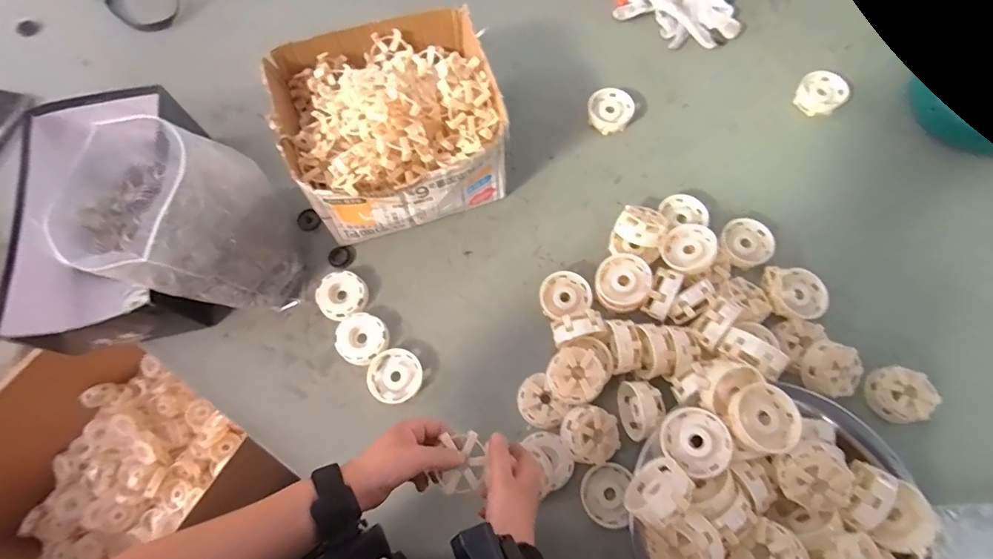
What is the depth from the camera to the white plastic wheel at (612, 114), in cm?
74.7
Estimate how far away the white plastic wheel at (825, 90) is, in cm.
75.2
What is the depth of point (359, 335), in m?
0.622
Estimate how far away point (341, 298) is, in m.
0.639
